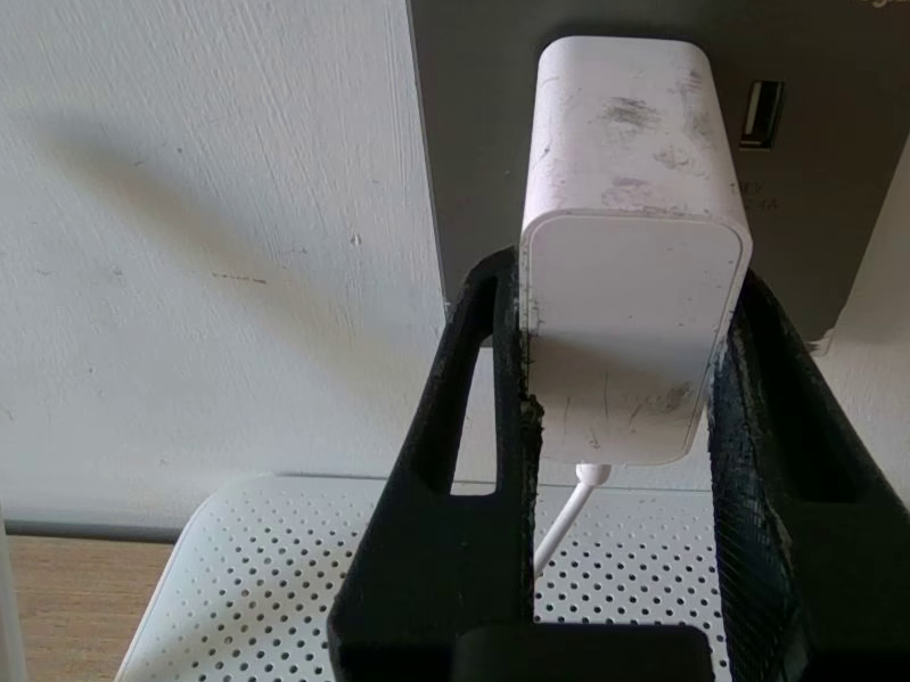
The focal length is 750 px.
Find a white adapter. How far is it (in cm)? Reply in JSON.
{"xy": [634, 230], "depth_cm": 9.5}
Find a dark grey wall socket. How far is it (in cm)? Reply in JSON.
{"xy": [817, 16], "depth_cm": 11.6}
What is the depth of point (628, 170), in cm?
9.8
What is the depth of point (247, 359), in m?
0.189
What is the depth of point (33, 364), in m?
0.196
